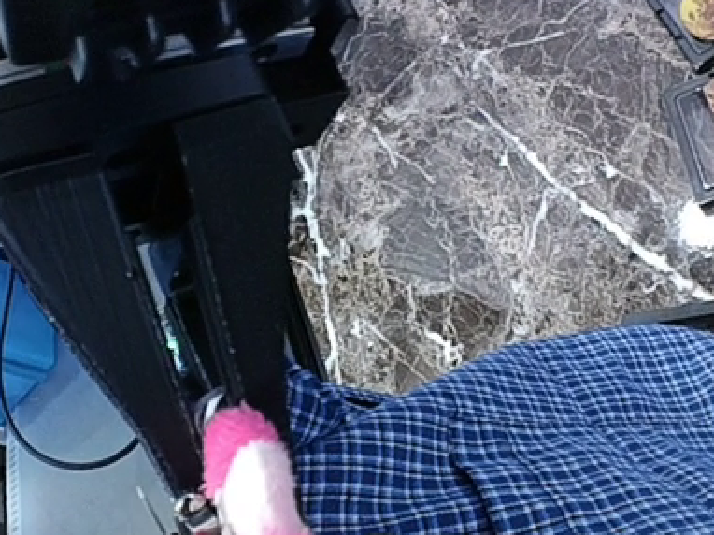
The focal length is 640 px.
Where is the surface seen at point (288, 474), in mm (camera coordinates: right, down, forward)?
(-10, 31, 94)

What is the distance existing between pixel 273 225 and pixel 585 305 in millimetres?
254

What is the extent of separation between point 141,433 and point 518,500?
0.09 metres

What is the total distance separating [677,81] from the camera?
1.044 ft

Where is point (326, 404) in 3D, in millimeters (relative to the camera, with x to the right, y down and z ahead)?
(-7, 33, 151)

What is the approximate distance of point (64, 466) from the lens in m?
0.61

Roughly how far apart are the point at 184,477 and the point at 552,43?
1.212ft

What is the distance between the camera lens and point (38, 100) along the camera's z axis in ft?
0.29

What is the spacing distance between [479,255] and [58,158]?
309 millimetres

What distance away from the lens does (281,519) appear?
8.7 centimetres

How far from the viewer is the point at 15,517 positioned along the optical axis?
2.139ft

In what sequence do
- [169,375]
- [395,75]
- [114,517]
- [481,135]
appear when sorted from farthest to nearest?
[114,517], [395,75], [481,135], [169,375]

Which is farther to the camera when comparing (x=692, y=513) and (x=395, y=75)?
(x=395, y=75)

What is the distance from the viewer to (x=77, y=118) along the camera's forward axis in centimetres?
9.2

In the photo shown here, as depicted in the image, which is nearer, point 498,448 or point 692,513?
point 692,513

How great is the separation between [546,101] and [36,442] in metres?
0.65

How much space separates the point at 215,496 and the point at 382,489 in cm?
6.1

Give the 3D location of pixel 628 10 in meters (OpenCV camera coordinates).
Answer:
(0.171, -0.154, 0.350)

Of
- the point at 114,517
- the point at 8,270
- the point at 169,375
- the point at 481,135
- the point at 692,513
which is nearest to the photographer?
the point at 169,375

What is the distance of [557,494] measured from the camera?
0.14 m

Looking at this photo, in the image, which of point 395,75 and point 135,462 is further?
point 135,462

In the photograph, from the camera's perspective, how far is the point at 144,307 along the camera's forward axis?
0.313ft

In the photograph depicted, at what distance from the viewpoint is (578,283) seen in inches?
12.87
